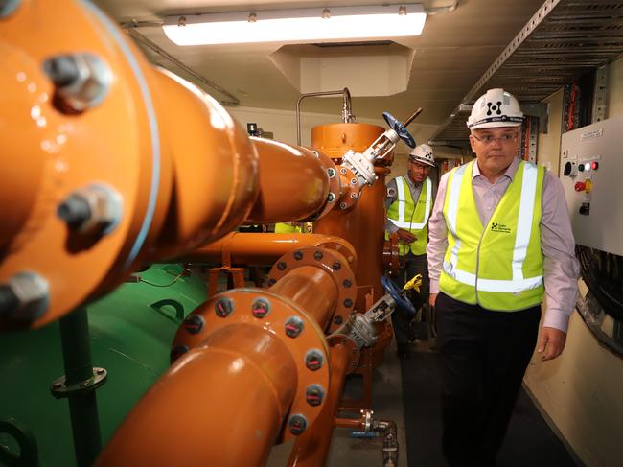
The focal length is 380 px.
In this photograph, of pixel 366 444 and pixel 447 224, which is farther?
pixel 366 444

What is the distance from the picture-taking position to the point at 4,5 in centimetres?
25

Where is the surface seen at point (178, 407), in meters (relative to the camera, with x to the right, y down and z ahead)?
(-0.15, 0.20, 0.44)

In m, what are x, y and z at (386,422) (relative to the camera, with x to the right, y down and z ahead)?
(0.32, 0.80, 1.63)

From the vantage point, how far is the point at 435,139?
4.09 meters

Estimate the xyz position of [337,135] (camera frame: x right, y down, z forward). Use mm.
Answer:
(155, -575, 2262)

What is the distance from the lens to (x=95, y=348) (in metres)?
1.54

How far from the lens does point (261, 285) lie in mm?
3027

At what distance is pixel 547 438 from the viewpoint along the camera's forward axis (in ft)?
7.00

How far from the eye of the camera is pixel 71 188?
255mm

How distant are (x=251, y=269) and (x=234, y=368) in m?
3.02

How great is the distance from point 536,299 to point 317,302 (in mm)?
1083

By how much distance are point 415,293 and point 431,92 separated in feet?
5.86

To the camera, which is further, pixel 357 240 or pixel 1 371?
pixel 357 240

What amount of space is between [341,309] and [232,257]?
0.92 meters

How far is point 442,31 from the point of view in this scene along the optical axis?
220 centimetres

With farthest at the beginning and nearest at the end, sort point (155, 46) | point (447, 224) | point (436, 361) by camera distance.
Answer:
1. point (436, 361)
2. point (155, 46)
3. point (447, 224)

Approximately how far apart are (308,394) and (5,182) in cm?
53

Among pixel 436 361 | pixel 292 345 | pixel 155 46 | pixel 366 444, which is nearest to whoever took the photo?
pixel 292 345

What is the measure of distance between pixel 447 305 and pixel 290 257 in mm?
860

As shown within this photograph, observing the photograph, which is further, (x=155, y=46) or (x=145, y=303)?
(x=155, y=46)

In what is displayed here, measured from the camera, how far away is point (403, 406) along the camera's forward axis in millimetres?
2475

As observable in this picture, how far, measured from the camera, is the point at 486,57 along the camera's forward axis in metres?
2.56
